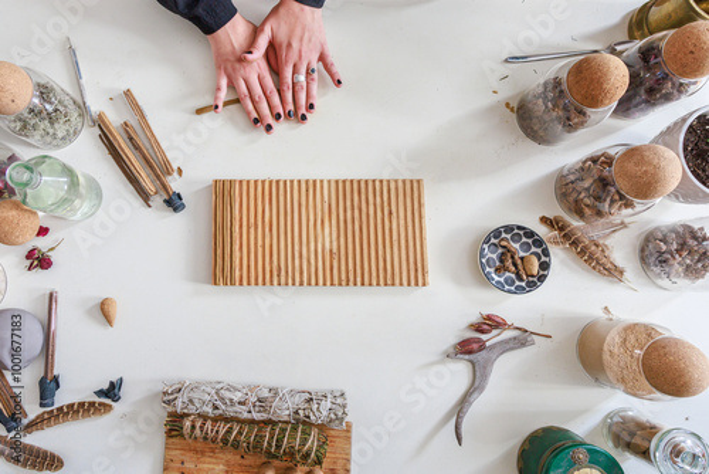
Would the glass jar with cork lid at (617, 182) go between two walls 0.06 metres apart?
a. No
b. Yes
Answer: a
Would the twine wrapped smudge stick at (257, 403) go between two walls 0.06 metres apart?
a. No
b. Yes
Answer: b
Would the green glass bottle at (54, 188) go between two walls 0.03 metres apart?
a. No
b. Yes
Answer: a
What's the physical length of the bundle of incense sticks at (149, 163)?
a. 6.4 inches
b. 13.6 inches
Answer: a
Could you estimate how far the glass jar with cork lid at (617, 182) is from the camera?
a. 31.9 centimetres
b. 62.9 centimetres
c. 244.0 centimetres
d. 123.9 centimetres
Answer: b
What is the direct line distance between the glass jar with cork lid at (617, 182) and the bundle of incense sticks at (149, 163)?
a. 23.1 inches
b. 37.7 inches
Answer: a
